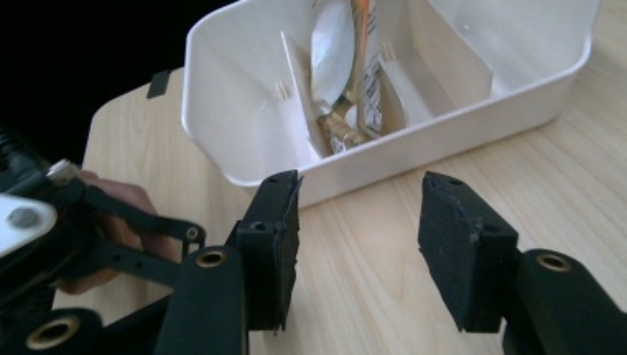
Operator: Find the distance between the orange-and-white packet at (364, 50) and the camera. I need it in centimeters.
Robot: Approx. 20.8 centimeters
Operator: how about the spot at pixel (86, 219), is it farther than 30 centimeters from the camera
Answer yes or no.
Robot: No
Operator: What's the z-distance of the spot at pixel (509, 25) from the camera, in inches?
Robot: Approx. 10.3 inches
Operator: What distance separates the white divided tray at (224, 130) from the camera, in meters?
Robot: Approx. 0.248 meters
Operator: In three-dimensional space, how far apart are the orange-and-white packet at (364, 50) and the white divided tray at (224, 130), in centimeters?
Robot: Approx. 10.8 centimeters
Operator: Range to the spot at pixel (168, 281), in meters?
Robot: Approx. 0.168 meters
